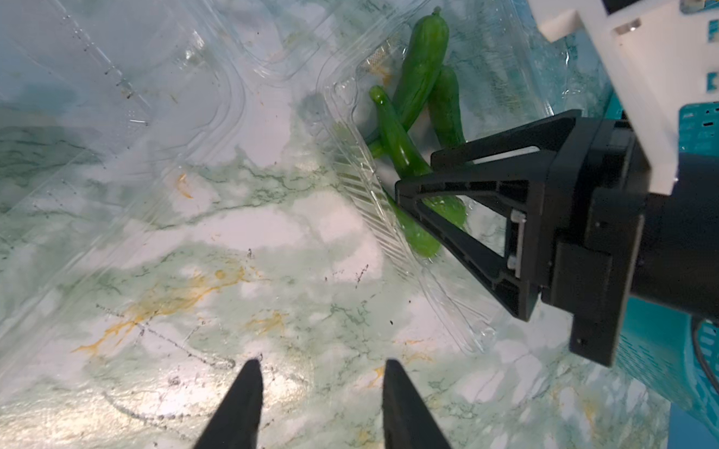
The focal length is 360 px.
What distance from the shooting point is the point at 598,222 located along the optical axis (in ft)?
0.431

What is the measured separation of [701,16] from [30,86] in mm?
236

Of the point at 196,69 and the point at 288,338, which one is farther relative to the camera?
the point at 288,338

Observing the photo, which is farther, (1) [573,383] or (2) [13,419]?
(1) [573,383]

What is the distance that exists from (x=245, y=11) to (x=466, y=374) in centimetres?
28.0

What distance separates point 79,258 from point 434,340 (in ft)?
0.737

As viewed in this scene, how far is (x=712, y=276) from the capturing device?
0.454 feet

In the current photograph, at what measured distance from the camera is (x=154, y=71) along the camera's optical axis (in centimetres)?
14.6

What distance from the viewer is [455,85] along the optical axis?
23.2cm

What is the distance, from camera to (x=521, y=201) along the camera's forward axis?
0.152 m

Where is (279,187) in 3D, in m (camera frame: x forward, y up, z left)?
(0.191, 0.019, 0.043)

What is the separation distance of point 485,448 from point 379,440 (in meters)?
0.116

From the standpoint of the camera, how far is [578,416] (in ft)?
1.375

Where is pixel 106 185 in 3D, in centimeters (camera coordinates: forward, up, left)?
(14.3, 1.5, 10.8)

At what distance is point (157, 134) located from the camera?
151 millimetres

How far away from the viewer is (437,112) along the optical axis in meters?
0.232

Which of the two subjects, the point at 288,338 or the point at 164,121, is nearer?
the point at 164,121
